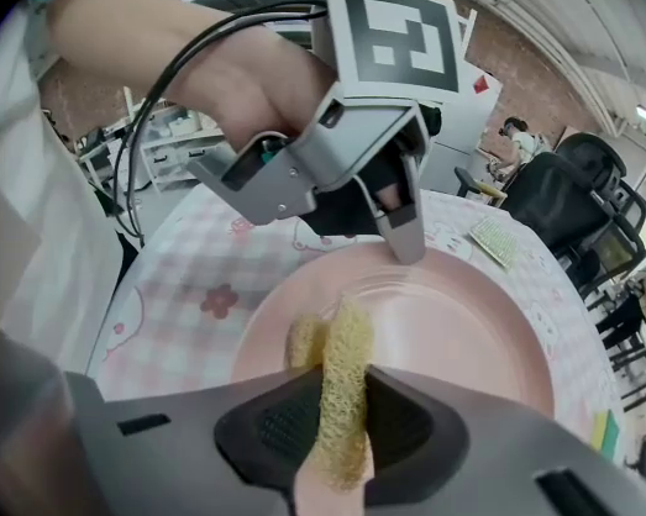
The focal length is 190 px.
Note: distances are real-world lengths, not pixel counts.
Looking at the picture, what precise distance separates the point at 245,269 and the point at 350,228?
4.21 inches

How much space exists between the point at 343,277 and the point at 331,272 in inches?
0.46

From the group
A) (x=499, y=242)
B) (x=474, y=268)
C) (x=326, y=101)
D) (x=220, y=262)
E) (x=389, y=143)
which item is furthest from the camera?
(x=499, y=242)

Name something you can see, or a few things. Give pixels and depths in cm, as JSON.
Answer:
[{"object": "plate", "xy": [469, 333], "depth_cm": 13.0}]

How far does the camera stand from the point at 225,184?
3.85 inches

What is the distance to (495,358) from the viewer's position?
11.0 cm

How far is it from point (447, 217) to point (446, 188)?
2.095 metres

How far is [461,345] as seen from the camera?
4.97 inches

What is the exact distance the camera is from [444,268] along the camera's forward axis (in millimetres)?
152

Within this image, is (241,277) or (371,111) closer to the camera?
(371,111)

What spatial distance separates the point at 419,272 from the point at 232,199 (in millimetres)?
160

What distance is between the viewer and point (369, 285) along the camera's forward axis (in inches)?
6.13

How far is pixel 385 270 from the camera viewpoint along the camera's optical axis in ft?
0.517

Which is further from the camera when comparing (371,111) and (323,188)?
(323,188)

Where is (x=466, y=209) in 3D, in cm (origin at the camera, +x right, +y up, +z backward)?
(29.8, 11.0, -32.0)

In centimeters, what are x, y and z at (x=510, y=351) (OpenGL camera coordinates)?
(17.1, -8.4, -10.6)

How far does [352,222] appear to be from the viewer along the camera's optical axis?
0.137 metres

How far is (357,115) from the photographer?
6.6 centimetres
